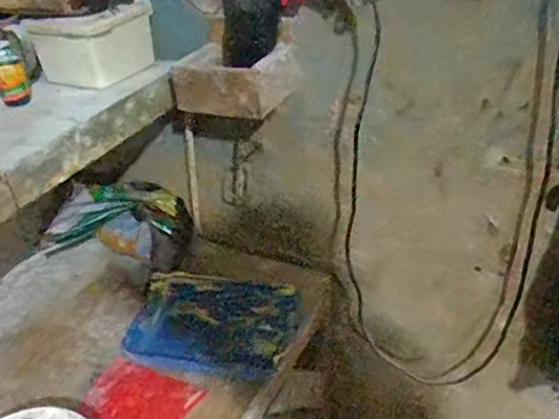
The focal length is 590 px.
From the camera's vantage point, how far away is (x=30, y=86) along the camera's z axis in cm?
79.1

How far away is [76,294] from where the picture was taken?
964mm

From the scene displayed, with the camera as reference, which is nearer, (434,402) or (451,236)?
(451,236)

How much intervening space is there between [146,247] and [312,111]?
358mm

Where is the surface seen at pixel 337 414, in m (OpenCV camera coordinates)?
(0.105, 0.372, 1.074)

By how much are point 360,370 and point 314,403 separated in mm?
107

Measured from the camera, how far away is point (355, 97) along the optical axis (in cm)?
82.0

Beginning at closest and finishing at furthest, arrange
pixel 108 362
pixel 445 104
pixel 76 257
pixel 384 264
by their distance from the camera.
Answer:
pixel 445 104 → pixel 108 362 → pixel 384 264 → pixel 76 257

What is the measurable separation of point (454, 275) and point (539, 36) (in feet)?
1.250

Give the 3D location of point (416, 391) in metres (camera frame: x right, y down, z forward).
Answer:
(0.237, 0.315, 1.029)

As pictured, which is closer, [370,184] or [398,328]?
[370,184]

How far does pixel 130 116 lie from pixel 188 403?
0.395 metres

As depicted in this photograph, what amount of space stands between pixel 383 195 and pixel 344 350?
1.068 ft

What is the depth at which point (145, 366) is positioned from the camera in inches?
32.64

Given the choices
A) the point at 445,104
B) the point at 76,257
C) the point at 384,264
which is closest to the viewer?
the point at 445,104

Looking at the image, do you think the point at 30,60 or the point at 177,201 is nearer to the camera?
the point at 30,60

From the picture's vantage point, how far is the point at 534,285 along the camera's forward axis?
0.856 metres

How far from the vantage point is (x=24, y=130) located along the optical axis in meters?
0.785

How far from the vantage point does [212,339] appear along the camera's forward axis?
2.789 ft

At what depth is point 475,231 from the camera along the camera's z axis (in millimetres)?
834

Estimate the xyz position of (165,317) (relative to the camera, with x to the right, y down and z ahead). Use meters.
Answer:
(-0.173, 0.164, 0.889)

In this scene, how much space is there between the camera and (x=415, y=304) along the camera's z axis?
37.76 inches

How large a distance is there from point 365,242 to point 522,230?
23.1cm
